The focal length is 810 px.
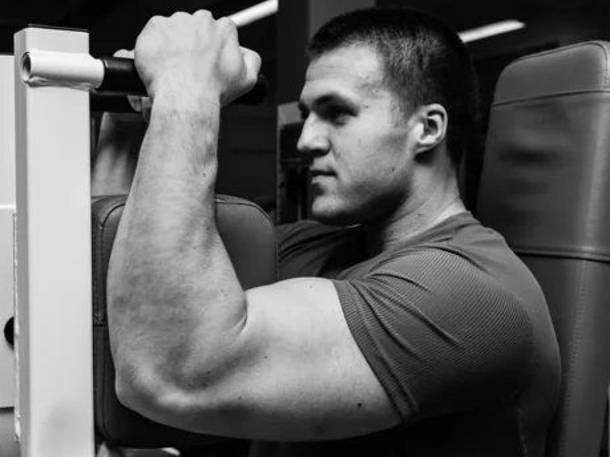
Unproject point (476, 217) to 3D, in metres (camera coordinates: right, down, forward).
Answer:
(0.28, -0.02, 1.30)

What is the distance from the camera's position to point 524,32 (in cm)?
567

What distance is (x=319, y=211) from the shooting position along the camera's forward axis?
115cm

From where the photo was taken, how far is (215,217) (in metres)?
0.88

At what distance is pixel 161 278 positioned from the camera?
0.83m

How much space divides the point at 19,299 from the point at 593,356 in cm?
72

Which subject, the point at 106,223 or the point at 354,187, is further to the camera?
the point at 354,187

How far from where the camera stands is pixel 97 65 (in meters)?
0.78

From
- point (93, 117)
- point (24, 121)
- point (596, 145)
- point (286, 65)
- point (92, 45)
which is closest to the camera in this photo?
point (24, 121)

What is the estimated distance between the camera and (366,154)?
3.74ft

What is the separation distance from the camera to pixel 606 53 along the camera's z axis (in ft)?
3.49

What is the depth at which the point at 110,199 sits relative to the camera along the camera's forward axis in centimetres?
87

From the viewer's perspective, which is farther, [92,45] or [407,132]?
[92,45]

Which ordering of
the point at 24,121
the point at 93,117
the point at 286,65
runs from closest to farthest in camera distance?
the point at 24,121 → the point at 93,117 → the point at 286,65

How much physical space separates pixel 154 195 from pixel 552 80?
61cm

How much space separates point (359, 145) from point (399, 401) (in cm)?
39

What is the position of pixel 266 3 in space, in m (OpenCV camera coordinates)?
(-0.32, -1.87, 6.68)

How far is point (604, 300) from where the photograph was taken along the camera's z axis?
3.47 ft

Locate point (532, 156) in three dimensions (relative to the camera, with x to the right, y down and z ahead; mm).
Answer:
(327, -104, 1151)

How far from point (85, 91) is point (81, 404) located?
0.31 m

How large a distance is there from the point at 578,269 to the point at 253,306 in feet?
1.49

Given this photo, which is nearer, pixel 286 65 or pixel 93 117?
pixel 93 117

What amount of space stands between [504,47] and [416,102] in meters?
4.92
